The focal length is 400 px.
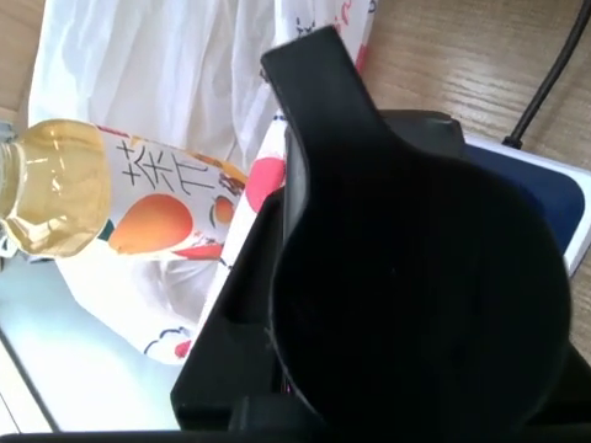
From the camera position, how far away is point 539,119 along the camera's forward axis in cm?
19.9

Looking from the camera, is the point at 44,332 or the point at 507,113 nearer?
the point at 507,113

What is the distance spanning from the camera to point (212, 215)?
0.810 feet

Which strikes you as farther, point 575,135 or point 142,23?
point 142,23

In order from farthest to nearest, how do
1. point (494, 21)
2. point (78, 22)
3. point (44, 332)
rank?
point (44, 332), point (78, 22), point (494, 21)

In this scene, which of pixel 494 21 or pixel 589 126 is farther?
pixel 494 21

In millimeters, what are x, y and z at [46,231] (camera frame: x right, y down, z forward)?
(-112, 5, 187)

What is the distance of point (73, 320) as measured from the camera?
187.0 centimetres

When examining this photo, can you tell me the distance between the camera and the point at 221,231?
0.25 meters

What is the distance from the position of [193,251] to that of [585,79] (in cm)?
23.4

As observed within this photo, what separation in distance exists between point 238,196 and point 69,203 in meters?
0.10

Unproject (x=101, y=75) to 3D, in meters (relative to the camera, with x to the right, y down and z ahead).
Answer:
(-0.138, -0.105, 0.295)

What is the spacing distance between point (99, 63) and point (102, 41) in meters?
0.01

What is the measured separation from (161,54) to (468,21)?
21.5 cm

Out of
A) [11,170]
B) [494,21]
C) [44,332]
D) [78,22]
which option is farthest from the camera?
[44,332]

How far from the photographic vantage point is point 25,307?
2110 millimetres

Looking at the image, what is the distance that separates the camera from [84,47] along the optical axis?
0.29m

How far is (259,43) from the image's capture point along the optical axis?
12.20 inches

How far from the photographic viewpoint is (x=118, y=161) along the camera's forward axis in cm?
20.7

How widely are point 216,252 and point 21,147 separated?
120mm

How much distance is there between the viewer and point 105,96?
30.2 cm

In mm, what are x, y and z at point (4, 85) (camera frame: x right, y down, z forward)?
(-387, -182, 557)
